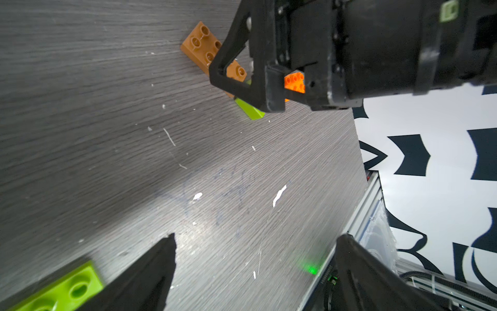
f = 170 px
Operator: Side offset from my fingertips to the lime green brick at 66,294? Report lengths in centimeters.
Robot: 11.0 to the left
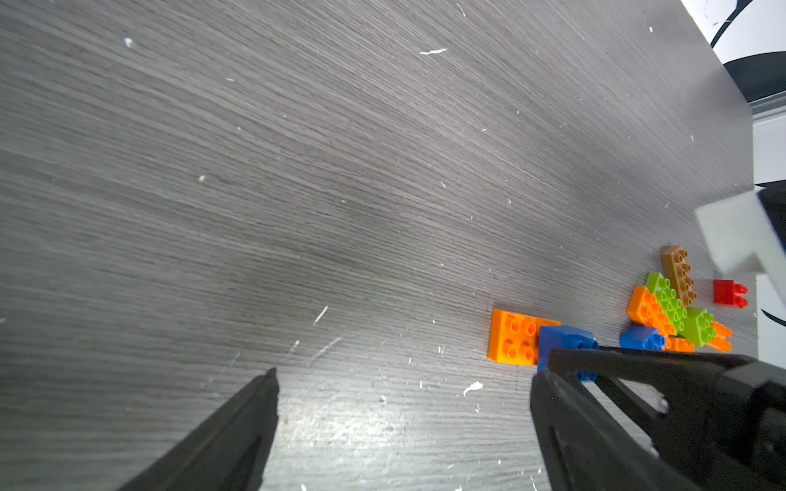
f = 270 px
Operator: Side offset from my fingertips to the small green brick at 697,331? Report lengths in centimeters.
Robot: 33.9 to the right
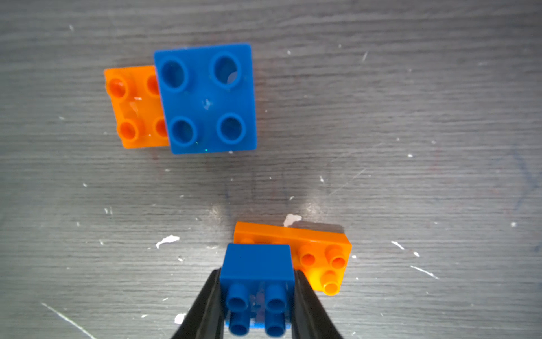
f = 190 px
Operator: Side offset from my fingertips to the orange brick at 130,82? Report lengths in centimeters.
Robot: 5.4 to the left
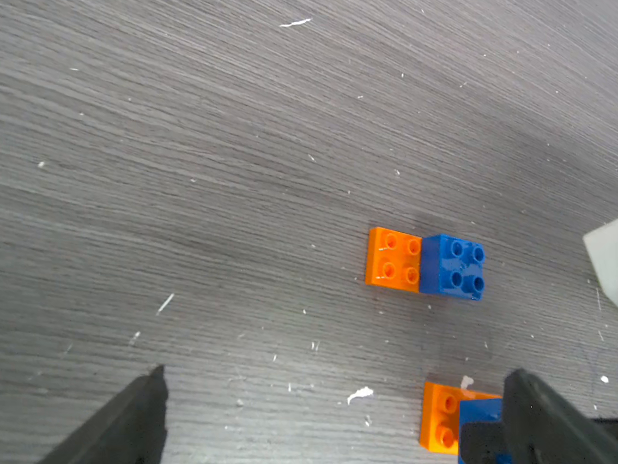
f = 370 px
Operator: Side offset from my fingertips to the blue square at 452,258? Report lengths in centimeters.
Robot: 7.4 to the right
